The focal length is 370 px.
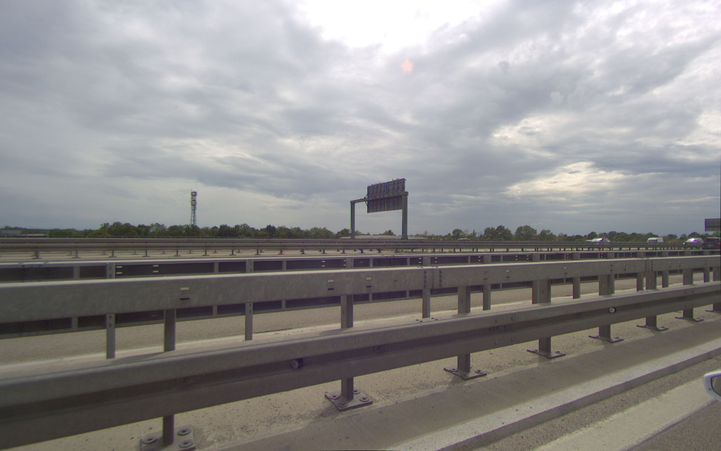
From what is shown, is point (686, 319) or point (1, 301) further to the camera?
point (1, 301)

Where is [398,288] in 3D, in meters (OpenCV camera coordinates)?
(0.30, 0.49, 3.11)

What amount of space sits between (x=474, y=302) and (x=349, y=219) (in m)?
54.5

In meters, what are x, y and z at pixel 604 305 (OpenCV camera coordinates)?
(2.91, 0.89, 4.47)

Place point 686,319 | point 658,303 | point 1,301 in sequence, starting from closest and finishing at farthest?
1. point 658,303
2. point 686,319
3. point 1,301

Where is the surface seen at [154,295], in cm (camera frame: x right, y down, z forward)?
(-457, 142, 809)

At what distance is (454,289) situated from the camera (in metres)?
3.72

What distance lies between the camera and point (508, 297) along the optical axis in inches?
344

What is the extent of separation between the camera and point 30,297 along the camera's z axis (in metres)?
7.69

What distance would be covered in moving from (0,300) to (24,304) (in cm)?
90

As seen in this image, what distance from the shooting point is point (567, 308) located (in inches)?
155

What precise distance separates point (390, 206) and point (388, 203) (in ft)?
2.80

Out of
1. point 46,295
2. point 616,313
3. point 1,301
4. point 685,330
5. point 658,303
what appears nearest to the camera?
point 616,313

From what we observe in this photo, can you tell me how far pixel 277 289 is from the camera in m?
9.07

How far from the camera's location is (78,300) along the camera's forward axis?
7.42 metres

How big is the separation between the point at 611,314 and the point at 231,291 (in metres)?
7.49

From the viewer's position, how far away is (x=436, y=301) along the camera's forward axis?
8.08 m

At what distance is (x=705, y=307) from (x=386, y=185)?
47.8 meters

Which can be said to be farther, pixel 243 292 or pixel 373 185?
pixel 373 185

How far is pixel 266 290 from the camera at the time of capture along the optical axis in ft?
29.5

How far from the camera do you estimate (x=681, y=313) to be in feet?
21.1

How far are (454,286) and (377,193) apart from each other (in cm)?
5135

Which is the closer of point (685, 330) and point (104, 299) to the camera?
point (685, 330)
